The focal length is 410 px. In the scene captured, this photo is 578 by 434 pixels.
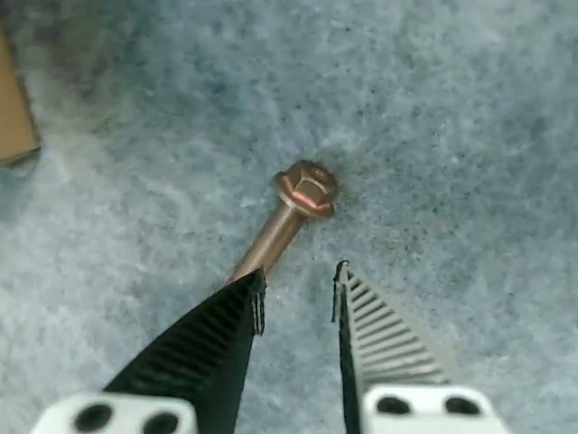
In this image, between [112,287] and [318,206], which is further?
[112,287]

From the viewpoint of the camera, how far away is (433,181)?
126 millimetres

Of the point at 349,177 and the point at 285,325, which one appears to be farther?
the point at 285,325

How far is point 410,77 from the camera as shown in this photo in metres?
0.117

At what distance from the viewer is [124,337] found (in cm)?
16.0

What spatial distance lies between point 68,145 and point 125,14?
0.046 m

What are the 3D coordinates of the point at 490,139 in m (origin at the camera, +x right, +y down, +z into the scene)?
(0.059, -0.023, 0.120)

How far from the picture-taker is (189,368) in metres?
0.088

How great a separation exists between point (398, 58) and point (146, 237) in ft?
0.329

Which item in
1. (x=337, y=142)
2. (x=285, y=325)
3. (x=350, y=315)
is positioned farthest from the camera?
(x=285, y=325)

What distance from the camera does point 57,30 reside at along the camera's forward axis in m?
0.122

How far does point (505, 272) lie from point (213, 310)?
3.75 inches

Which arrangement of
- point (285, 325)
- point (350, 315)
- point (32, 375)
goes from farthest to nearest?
point (32, 375), point (285, 325), point (350, 315)

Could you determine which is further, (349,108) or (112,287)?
(112,287)

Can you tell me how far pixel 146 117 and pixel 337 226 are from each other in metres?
0.070

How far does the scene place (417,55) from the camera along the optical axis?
0.377 ft

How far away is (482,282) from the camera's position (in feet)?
0.449

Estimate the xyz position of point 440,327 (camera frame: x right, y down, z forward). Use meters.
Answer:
(0.054, 0.039, 0.145)

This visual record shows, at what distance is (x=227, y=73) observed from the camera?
0.399 ft

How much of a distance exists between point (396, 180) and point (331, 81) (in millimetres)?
36

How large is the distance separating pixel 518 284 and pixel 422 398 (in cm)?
8.0

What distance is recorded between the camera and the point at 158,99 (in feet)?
0.415

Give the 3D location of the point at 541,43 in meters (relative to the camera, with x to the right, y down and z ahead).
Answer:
(0.069, -0.047, 0.111)
